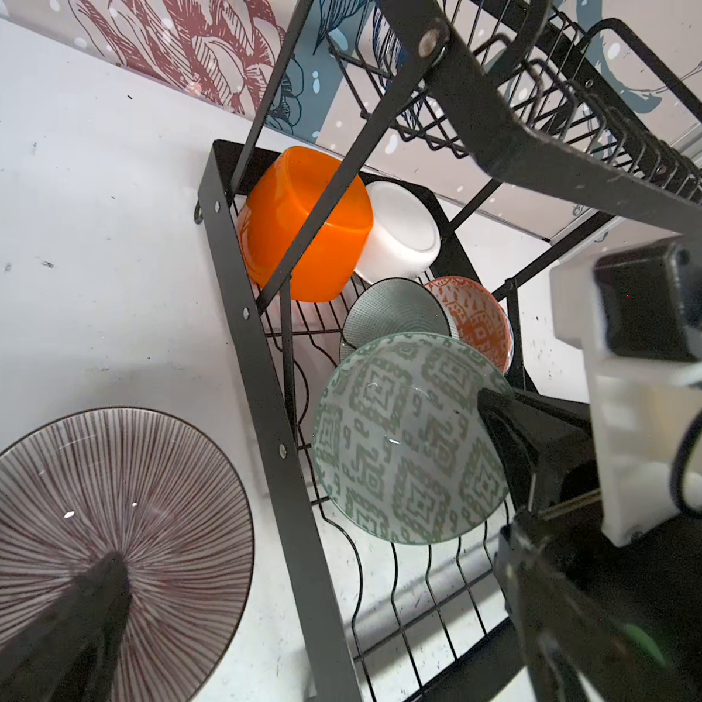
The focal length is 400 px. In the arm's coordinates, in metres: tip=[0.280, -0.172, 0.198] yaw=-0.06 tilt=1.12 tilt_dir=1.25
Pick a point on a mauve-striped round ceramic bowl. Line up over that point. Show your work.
Mauve-striped round ceramic bowl: pixel (119, 478)
Spot straight below the gripper: (191, 598)
Gap right in the image ≈ -0.042 m
Gap up in the image ≈ 0.048 m
Image right, in the arm's axes = (cos(yaw), sin(yaw)) = (cos(-0.06), sin(-0.06)) = (0.998, -0.060)
Image up, in the arm's axes = (-sin(yaw), cos(yaw)) = (0.060, 0.998)
Move = gap right × image right + gap up × image up = -0.042 × (0.998, -0.060) + 0.048 × (0.060, 0.998) = (-0.039, 0.050) m
New position = tip + move = (0.280, -0.172) + (-0.039, 0.050) = (0.241, -0.122) m
Length of the move = √((-0.039)² + 0.050²) = 0.063 m
Lined up to begin with (within 0.02 m)? 0.063 ≥ 0.02, so no
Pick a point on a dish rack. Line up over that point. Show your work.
Dish rack: pixel (595, 162)
Spot straight below the gripper: (191, 598)
Gap right in the image ≈ 0.089 m
Gap up in the image ≈ 0.129 m
Image right, in the arm's axes = (cos(yaw), sin(yaw)) = (cos(-0.06), sin(-0.06)) = (0.998, -0.060)
Image up, in the arm's axes = (-sin(yaw), cos(yaw)) = (0.060, 0.998)
Move = gap right × image right + gap up × image up = 0.089 × (0.998, -0.060) + 0.129 × (0.060, 0.998) = (0.097, 0.123) m
New position = tip + move = (0.280, -0.172) + (0.097, 0.123) = (0.377, -0.049) m
Length of the move = √(0.097² + 0.123²) = 0.157 m
Lined up to begin with (within 0.02 m)? 0.157 ≥ 0.02, so no
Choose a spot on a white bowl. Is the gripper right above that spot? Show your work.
White bowl: pixel (403, 240)
Spot straight below the gripper: (191, 598)
Gap right in the image ≈ 0.155 m
Gap up in the image ≈ 0.284 m
Image right, in the arm's axes = (cos(yaw), sin(yaw)) = (cos(-0.06), sin(-0.06)) = (0.998, -0.060)
Image up, in the arm's axes = (-sin(yaw), cos(yaw)) = (0.060, 0.998)
Move = gap right × image right + gap up × image up = 0.155 × (0.998, -0.060) + 0.284 × (0.060, 0.998) = (0.172, 0.274) m
New position = tip + move = (0.280, -0.172) + (0.172, 0.274) = (0.452, 0.102) m
Length of the move = √(0.172² + 0.274²) = 0.324 m
Lined up (within 0.02 m)? 0.324 ≥ 0.02, so no
